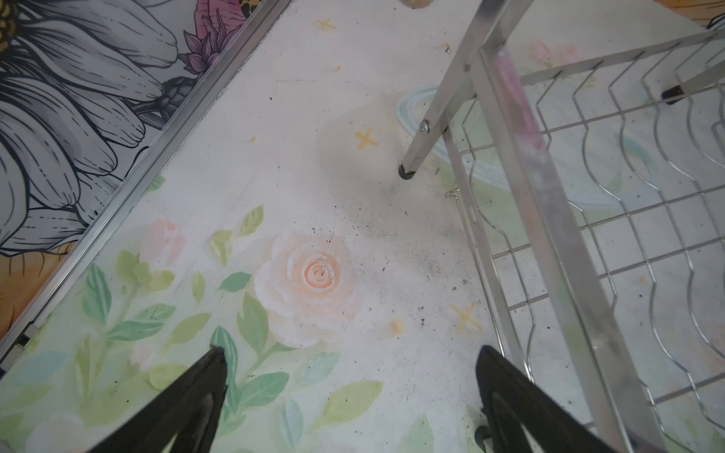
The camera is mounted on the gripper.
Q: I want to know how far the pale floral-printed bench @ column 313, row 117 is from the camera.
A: 262 millimetres
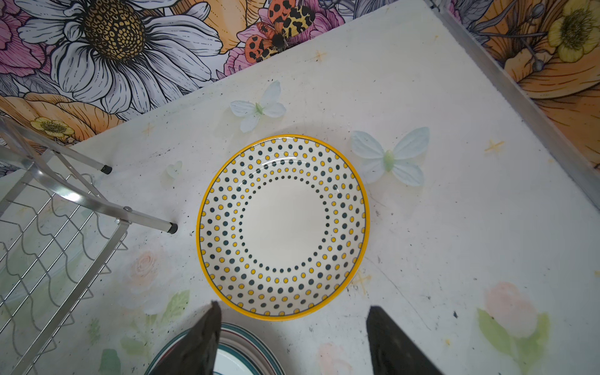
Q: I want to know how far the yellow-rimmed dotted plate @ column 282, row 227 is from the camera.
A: 278 millimetres
